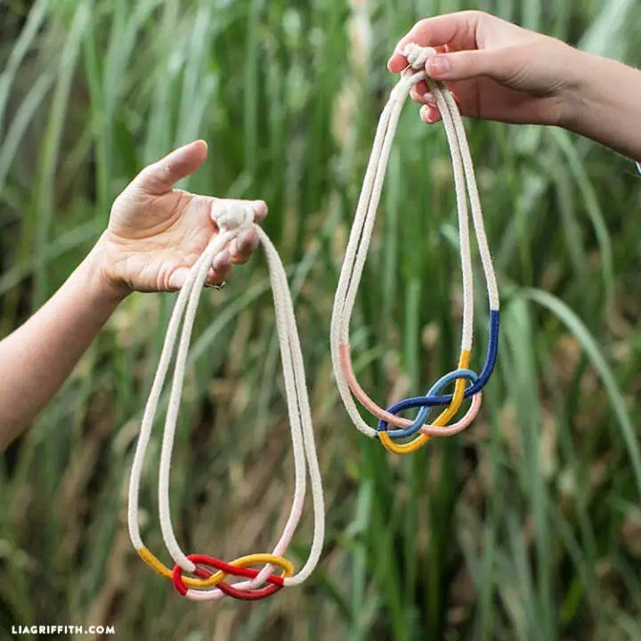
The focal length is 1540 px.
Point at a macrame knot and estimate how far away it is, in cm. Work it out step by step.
Location: (232, 215)
Edge pixels: (212, 214), (254, 216)
Span in pixels = √((254 - 212)² + (216 - 214)²) = 42 px
Physical span ≈ 2.9 cm
Depth = focal length · physical span / span in pixels = 1540 · 2.9 / 42 = 106.3 cm
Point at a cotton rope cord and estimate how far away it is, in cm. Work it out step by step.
Location: (466, 261)
Edge pixels: (412, 450), (423, 47)
Span in pixels = √((423 - 412)² + (450 - 47)²) = 403 px
Physical span ≈ 29.6 cm
Depth = focal length · physical span / span in pixels = 1540 · 29.6 / 403 = 113.1 cm
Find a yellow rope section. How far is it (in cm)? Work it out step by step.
Location: (217, 574)
Edge pixels: (151, 567), (292, 565)
Span in pixels = √((292 - 151)² + (567 - 565)²) = 141 px
Physical span ≈ 9.9 cm
Depth = focal length · physical span / span in pixels = 1540 · 9.9 / 141 = 108.1 cm
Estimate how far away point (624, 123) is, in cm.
123.3
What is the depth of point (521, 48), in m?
1.182
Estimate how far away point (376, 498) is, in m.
1.579
